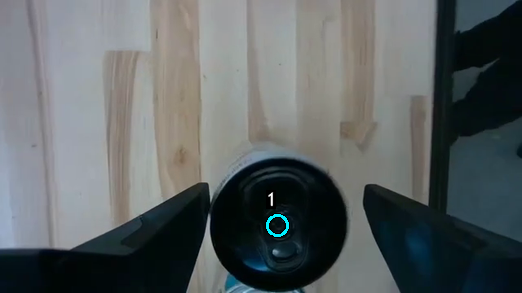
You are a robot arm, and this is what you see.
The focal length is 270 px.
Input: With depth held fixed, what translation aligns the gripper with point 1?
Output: Left by 0.2 inches; down by 0.4 inches.
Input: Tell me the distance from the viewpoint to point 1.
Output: 4.2 inches.
